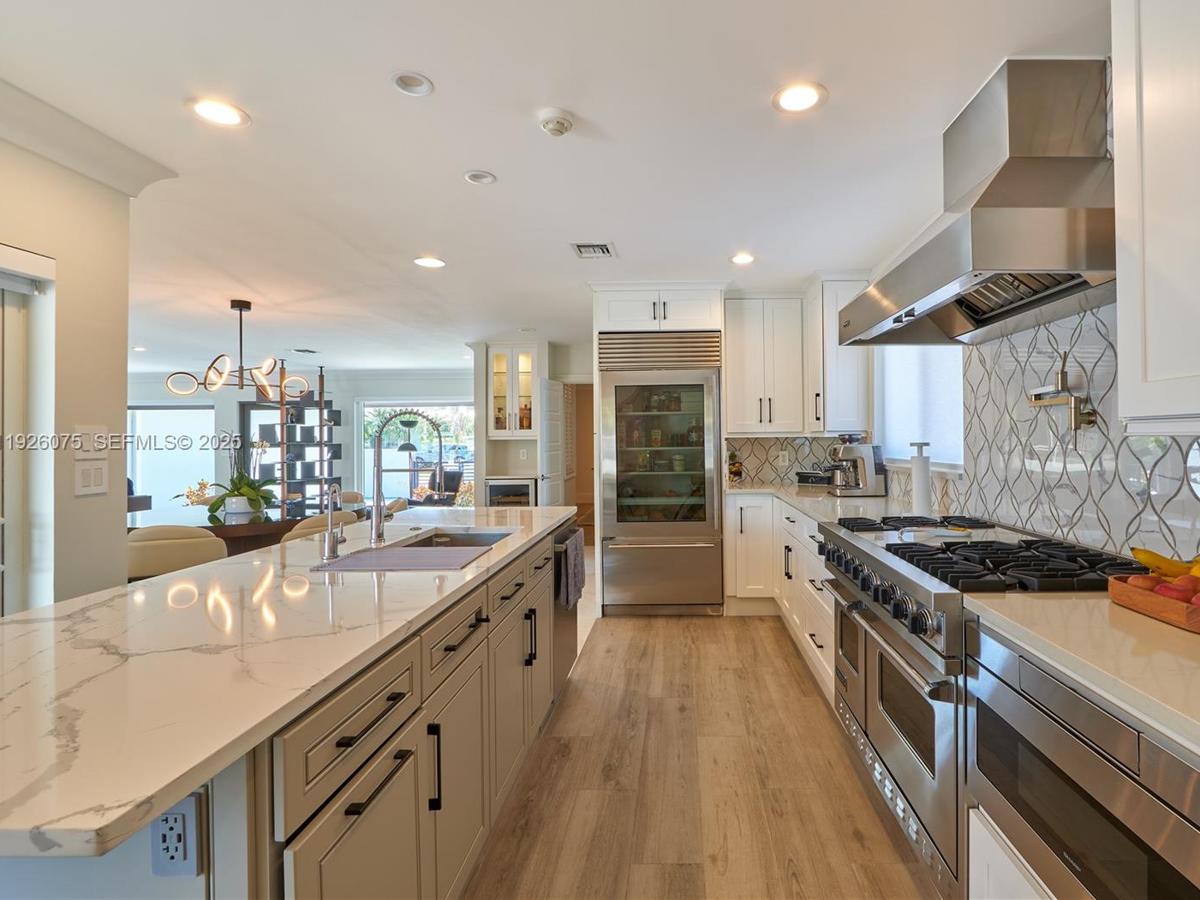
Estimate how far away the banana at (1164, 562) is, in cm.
139.0
